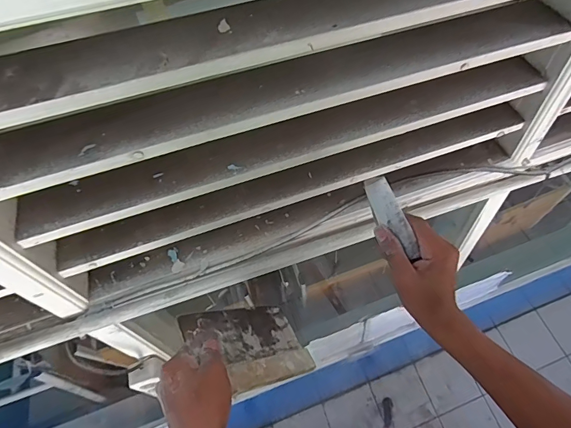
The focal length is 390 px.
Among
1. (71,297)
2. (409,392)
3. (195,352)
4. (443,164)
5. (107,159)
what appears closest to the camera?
(107,159)

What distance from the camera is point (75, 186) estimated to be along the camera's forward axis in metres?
0.50

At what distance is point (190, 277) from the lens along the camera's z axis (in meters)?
0.61

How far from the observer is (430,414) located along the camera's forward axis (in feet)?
7.67

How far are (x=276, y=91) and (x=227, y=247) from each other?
0.28 m

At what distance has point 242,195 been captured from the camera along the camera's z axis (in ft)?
1.87

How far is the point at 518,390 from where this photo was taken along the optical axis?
0.41m

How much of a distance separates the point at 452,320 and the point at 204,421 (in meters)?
0.27

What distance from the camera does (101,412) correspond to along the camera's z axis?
1853 millimetres

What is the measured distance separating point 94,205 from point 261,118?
23.0 centimetres

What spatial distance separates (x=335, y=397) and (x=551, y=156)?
209.0cm

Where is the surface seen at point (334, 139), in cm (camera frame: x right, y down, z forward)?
(6.5, -10.0, 50.8)

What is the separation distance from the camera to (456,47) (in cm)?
44.6

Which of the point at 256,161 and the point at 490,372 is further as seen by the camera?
the point at 256,161

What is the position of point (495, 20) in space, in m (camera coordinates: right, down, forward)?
(0.270, -0.248, 0.462)

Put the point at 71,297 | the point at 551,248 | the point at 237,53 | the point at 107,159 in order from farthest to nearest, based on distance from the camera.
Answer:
1. the point at 551,248
2. the point at 71,297
3. the point at 107,159
4. the point at 237,53

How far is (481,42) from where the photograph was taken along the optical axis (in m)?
0.45

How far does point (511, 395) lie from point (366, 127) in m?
0.34

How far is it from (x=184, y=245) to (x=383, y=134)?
354 millimetres

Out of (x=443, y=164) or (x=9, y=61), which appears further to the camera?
(x=443, y=164)

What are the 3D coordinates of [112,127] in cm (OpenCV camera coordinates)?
(-18.4, -9.5, 42.8)

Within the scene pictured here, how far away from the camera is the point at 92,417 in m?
1.82

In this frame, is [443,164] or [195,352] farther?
[443,164]
